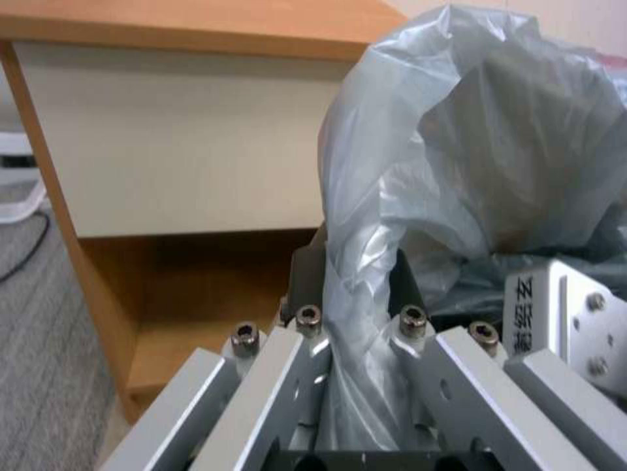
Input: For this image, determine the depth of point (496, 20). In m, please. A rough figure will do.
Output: 0.11 meters
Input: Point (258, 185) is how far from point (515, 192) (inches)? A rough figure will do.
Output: 10 inches
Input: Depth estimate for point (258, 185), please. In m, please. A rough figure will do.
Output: 0.34 meters
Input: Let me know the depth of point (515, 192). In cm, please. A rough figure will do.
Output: 15 centimeters
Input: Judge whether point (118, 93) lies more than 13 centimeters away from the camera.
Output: yes
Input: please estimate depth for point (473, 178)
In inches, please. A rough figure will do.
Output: 6 inches
